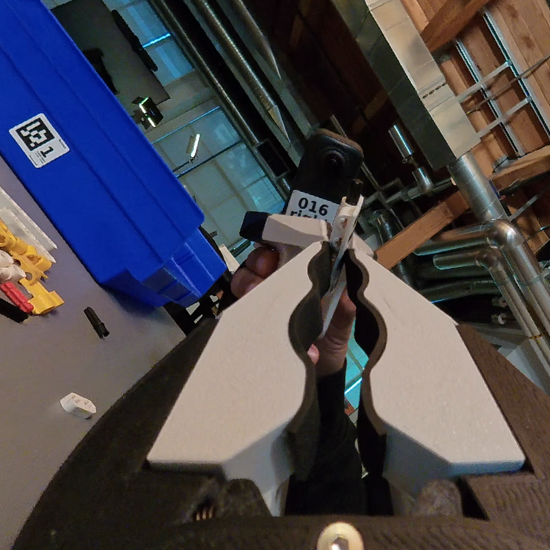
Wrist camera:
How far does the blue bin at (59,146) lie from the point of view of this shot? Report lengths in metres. approx. 0.4 m
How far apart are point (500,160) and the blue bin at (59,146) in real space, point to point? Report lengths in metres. approx. 3.7 m
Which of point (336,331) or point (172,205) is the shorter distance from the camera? point (336,331)
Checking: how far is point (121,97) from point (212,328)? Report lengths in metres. approx. 6.0 m
